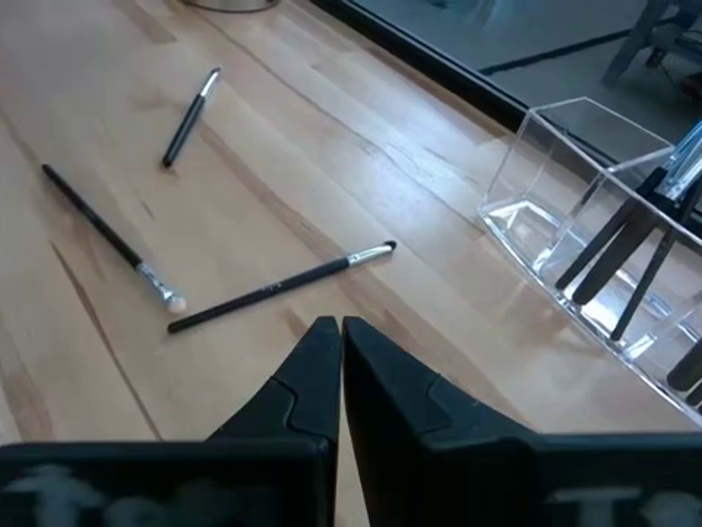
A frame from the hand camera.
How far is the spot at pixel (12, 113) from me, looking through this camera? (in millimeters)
It's about 304 millimeters away.
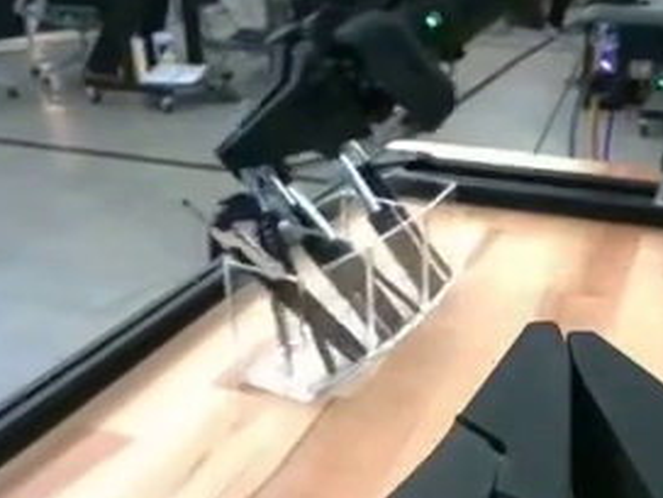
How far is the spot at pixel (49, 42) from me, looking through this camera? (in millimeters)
It's about 4781 millimeters away.
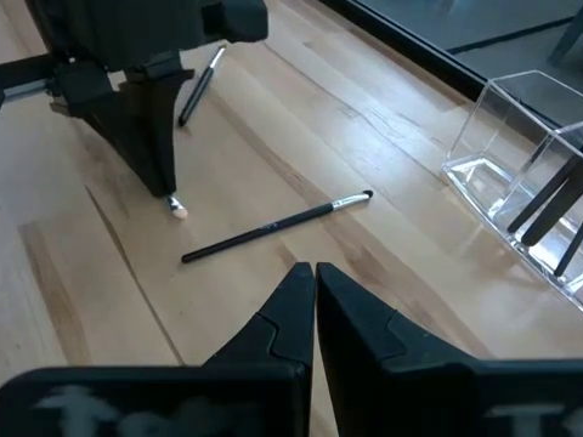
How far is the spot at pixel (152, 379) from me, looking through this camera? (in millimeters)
It's about 34 millimeters away.
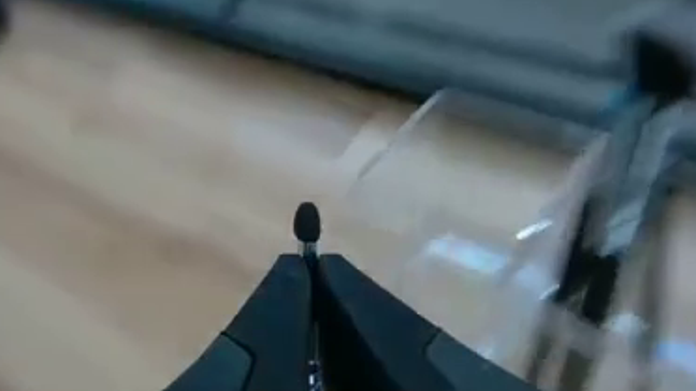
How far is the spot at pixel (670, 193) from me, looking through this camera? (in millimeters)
It's about 292 millimeters away.
